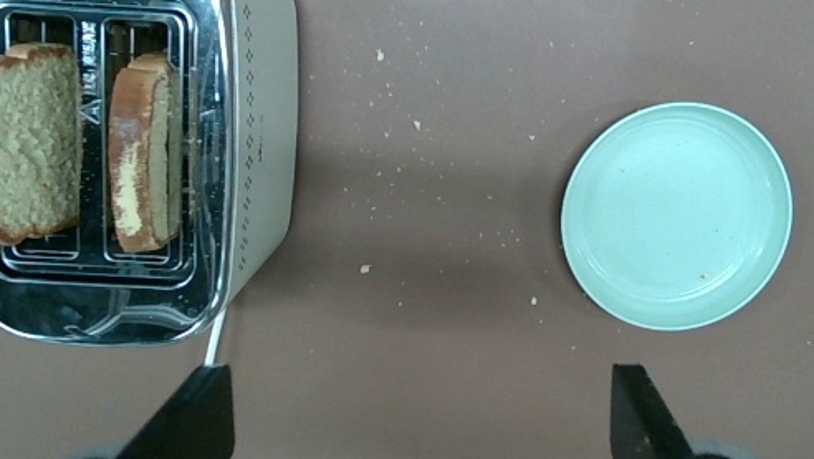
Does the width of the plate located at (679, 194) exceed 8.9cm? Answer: Yep
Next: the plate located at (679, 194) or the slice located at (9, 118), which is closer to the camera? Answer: The slice
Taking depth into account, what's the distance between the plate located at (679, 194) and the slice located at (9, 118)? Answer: About 48.1cm
